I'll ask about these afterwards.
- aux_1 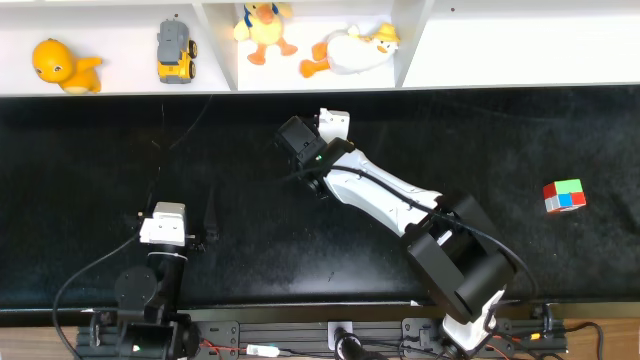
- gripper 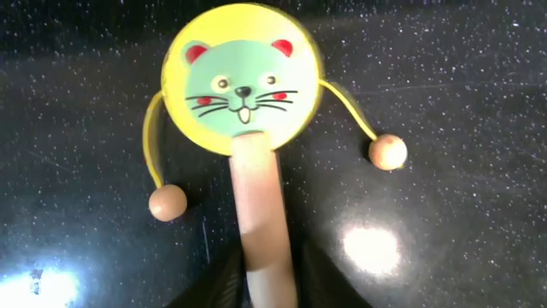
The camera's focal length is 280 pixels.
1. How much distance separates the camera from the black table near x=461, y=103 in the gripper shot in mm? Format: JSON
{"value_mm": 103}
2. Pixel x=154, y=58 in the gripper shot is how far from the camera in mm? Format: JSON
{"value_mm": 100}
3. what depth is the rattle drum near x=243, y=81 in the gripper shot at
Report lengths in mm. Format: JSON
{"value_mm": 83}
